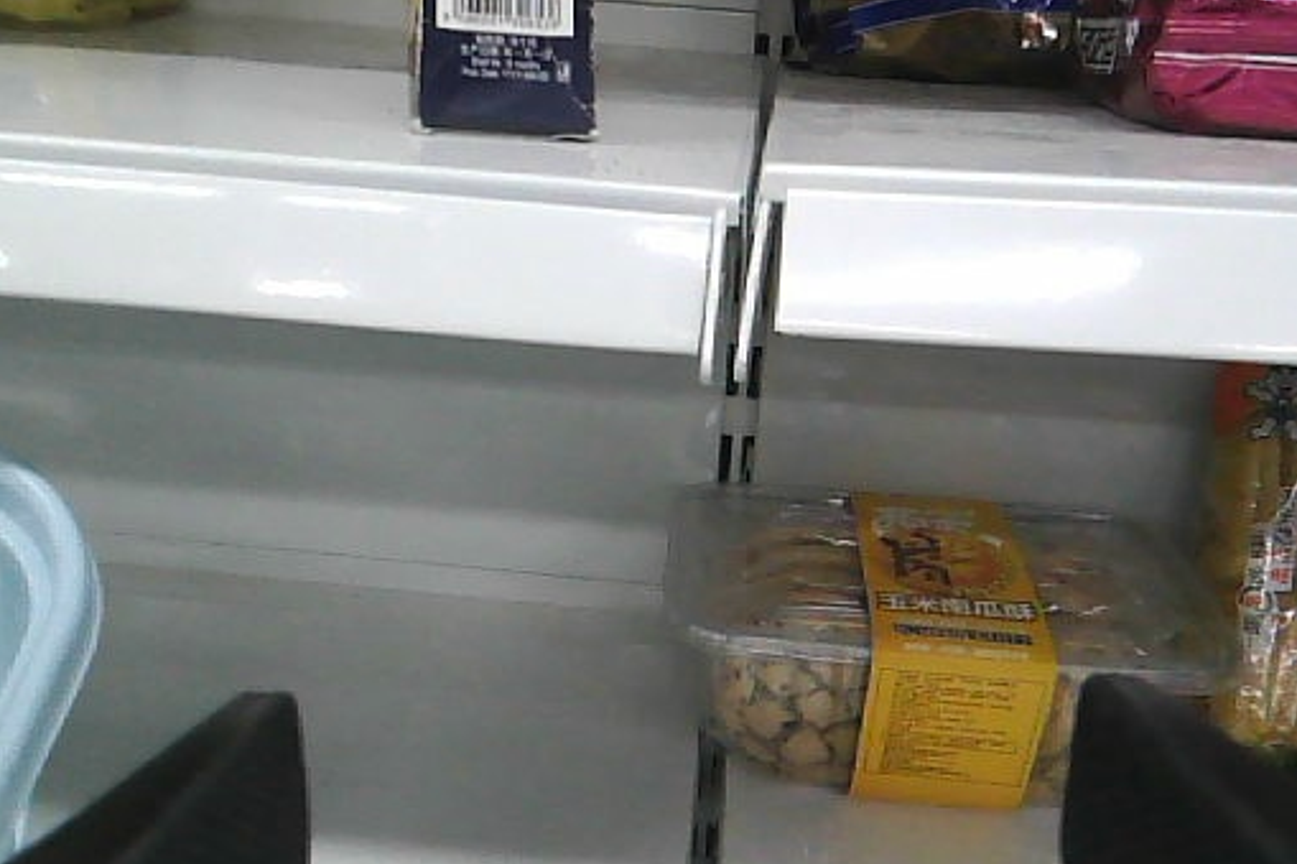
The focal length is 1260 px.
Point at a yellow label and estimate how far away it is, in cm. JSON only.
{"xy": [931, 653], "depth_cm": 49.8}
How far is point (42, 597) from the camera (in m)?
0.309
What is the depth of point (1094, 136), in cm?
31.8
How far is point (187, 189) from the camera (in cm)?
26.0
